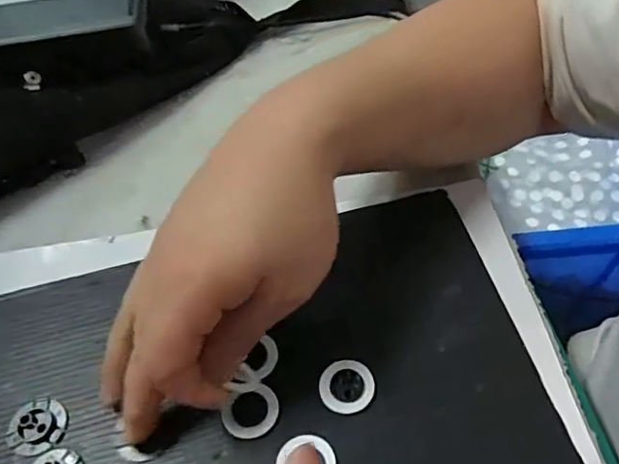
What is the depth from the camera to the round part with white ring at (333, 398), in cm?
29.1
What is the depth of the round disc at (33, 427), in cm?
28.4
